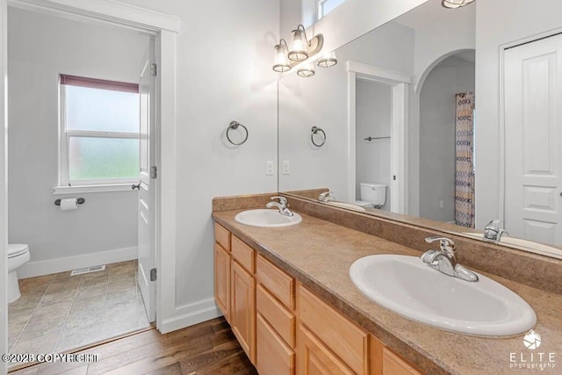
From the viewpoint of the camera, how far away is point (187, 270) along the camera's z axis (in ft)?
6.32

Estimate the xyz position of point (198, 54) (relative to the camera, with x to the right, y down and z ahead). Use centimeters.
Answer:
(-58, -94, 188)

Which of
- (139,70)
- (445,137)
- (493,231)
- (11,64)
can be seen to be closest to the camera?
(493,231)

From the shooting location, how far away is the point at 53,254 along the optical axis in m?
2.74

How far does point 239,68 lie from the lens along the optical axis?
80.0 inches

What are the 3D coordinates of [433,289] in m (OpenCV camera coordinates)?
(0.50, 0.33, 0.88)

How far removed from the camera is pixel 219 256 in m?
1.87

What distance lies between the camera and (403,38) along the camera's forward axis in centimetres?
128

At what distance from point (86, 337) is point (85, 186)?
1703 millimetres

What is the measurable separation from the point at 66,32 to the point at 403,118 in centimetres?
335

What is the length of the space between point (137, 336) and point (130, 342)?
0.21 ft

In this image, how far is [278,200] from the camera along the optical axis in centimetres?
219

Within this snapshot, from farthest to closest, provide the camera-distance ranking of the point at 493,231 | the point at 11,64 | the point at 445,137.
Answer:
the point at 11,64 > the point at 445,137 > the point at 493,231

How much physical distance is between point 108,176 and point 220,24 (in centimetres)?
220

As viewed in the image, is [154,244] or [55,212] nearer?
[154,244]

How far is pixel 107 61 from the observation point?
2.94 m

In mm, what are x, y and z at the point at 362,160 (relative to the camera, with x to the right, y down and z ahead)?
(476, -160, 1570)

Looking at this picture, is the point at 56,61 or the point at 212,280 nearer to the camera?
the point at 212,280

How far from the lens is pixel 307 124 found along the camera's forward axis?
2.03 metres

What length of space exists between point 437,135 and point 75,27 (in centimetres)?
350

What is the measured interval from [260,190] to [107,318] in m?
1.47

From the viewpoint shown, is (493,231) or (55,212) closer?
(493,231)

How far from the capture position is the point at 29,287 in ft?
7.95
